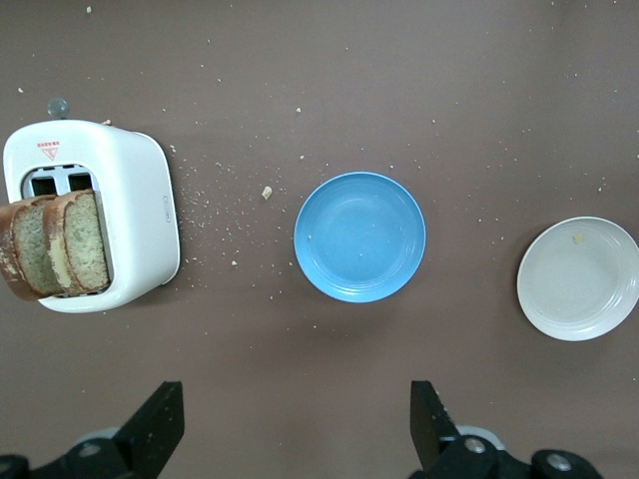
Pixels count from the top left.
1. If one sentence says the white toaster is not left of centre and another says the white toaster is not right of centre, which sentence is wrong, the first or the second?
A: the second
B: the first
B
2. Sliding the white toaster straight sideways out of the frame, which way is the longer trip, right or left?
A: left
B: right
B
